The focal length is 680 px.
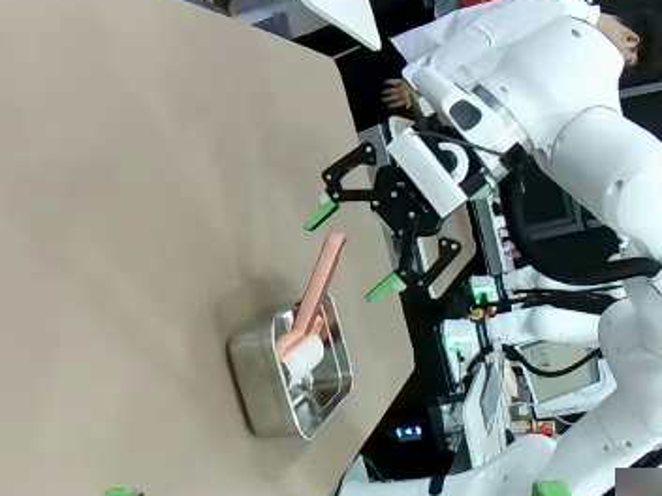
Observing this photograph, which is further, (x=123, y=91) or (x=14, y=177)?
(x=123, y=91)

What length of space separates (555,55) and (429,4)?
2.757 metres

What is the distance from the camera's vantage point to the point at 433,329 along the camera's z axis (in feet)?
6.990

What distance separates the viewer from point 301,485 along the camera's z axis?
0.705 meters

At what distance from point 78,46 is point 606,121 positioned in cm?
47.2

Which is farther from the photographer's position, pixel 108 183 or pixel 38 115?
pixel 108 183

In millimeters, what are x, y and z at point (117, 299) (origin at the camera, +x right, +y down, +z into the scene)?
(-162, 38, 502)

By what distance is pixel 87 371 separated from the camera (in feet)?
1.476

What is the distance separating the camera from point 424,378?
217.9cm

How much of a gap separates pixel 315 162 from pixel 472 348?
1372 mm

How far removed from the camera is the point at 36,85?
0.463 meters

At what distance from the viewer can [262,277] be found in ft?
2.448

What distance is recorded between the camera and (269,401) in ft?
2.017

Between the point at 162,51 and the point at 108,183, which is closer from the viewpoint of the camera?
the point at 108,183

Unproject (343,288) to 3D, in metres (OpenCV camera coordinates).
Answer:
(0.018, 0.058, 0.982)

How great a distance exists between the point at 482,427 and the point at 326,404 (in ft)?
5.801

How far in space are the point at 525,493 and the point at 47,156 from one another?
2.802 ft

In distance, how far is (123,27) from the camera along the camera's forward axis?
0.589 metres

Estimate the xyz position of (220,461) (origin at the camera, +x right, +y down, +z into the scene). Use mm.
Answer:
(-97, 187, 577)

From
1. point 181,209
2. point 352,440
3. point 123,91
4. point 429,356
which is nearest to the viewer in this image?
point 123,91

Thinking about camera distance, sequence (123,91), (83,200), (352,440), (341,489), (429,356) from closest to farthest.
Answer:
(83,200)
(123,91)
(352,440)
(341,489)
(429,356)

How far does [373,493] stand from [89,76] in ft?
2.841

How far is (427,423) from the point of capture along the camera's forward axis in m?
2.825
